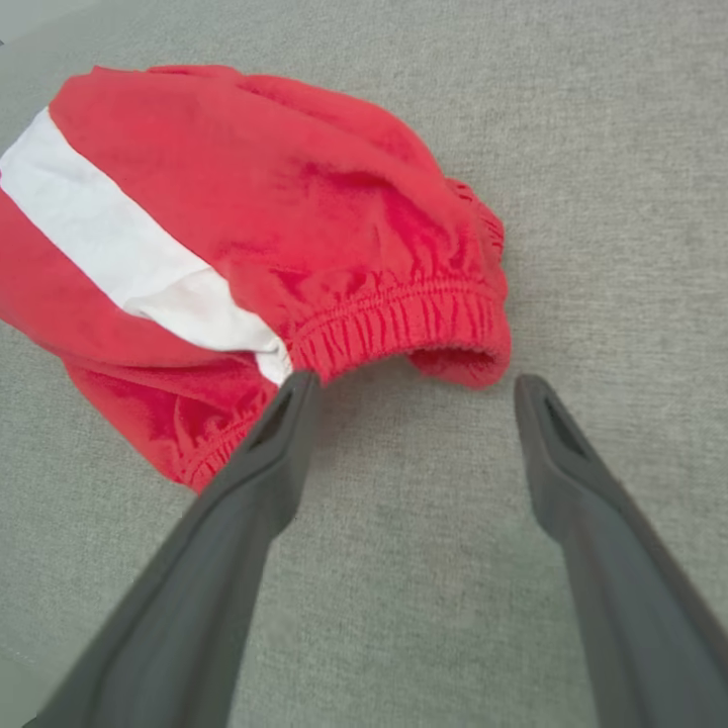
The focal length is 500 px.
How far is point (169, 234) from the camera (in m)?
0.174
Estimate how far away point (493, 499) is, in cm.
15.6
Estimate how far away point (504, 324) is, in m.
0.146
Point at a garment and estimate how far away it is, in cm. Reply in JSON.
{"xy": [224, 234], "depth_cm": 16.5}
